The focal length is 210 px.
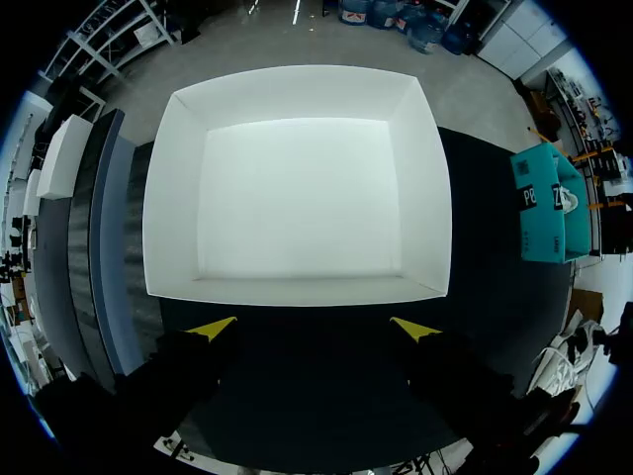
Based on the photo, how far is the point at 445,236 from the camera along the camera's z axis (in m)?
0.212

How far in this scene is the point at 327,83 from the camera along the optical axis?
0.252 meters

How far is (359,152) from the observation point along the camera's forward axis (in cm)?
34.7

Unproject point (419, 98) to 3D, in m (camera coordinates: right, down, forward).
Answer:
(0.149, -0.204, 0.217)

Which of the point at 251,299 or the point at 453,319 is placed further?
the point at 453,319

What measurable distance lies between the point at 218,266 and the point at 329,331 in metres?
0.230

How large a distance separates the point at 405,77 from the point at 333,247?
0.992 ft

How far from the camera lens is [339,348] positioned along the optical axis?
0.346 metres

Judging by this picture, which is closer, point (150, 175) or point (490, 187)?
point (150, 175)

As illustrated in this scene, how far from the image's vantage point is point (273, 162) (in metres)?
0.346

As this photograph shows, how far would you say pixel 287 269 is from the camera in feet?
1.136

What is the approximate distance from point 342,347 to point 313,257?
0.577ft

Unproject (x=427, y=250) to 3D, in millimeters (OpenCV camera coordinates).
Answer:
(153, 11, 254)

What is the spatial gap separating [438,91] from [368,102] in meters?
0.204

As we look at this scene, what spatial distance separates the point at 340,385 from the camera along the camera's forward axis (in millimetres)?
346

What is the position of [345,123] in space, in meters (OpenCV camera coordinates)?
(0.058, -0.225, 0.346)

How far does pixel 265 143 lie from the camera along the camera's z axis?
0.346 meters

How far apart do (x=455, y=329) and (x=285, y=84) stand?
56.1 cm

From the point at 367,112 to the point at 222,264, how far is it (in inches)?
15.12

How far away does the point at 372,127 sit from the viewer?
34.6 centimetres
